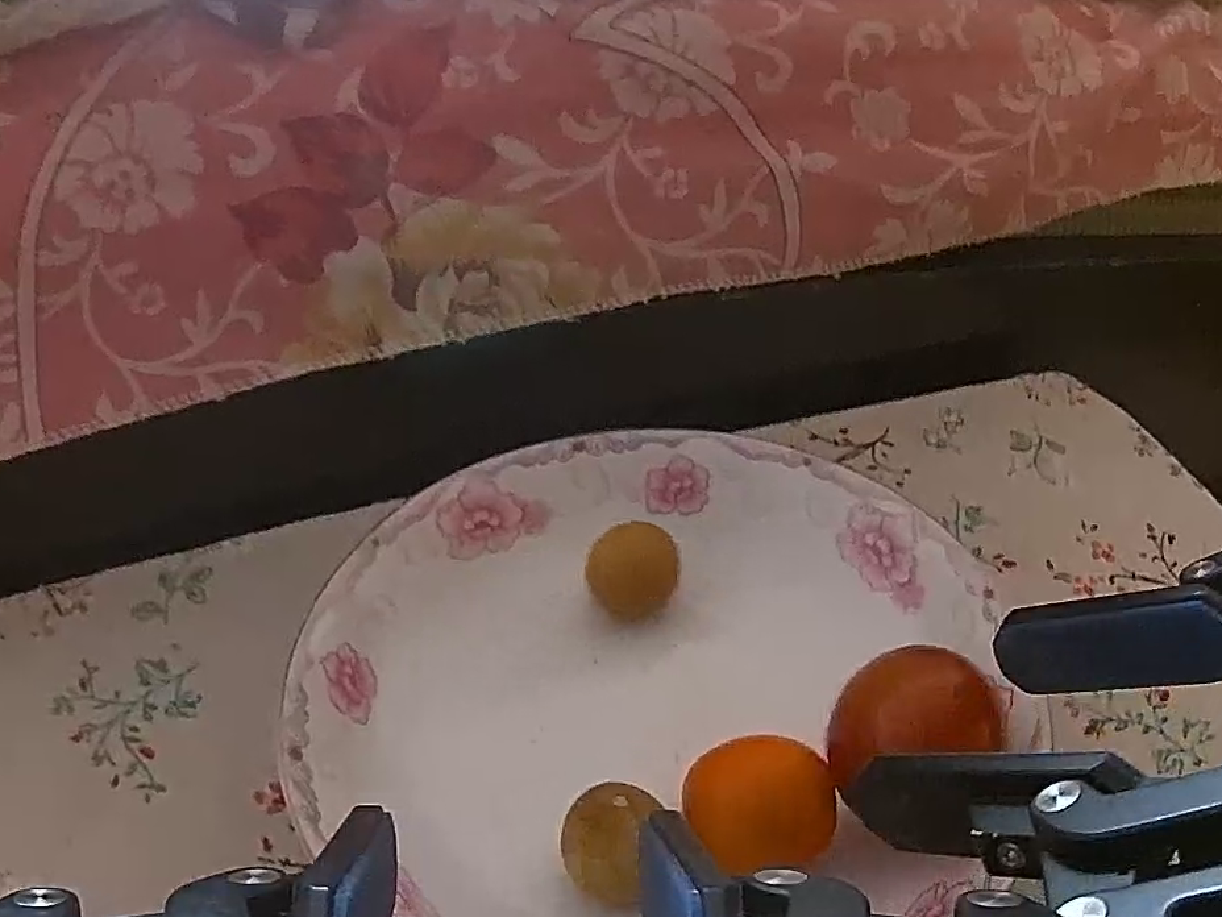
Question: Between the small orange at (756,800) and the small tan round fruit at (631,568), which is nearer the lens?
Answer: The small orange

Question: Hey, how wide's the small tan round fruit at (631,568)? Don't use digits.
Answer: Twenty-six millimetres

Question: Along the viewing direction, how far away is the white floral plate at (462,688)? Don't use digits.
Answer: Two hundred fifty-four millimetres

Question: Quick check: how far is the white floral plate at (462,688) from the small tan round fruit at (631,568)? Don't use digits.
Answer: Fifty-four millimetres

